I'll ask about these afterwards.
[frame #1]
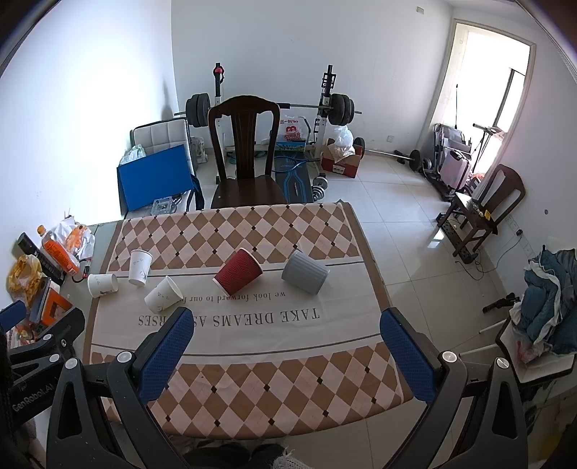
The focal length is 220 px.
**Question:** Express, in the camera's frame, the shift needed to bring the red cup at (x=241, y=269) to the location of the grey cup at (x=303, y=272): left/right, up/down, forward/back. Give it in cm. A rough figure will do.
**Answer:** right: 15 cm, then down: 1 cm, then forward: 0 cm

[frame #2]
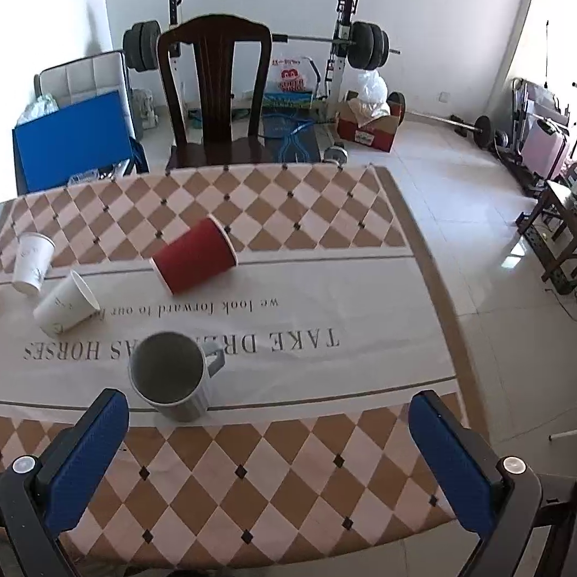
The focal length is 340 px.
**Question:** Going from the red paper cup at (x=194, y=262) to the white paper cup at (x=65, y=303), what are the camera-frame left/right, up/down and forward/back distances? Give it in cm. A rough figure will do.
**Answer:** left: 19 cm, then down: 6 cm, then back: 4 cm

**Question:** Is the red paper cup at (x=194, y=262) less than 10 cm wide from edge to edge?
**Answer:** yes

